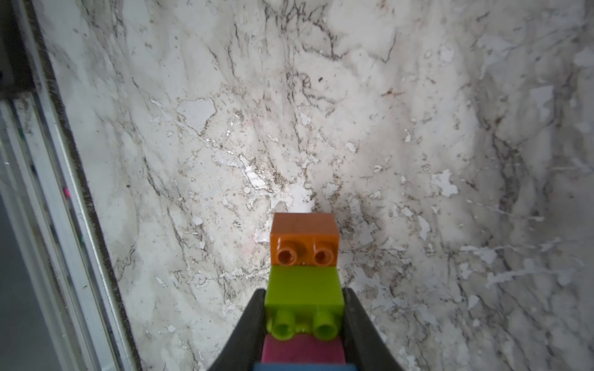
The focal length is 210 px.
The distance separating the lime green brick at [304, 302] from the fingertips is 1.9cm.
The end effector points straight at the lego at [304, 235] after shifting 0.2cm right and 2.8cm up.
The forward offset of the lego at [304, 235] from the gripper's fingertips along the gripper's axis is 1.0cm.
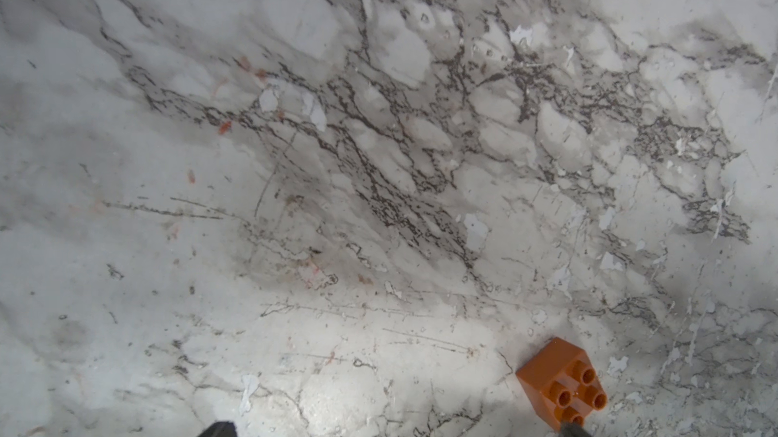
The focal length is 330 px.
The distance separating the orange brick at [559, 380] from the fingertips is 10.9cm.
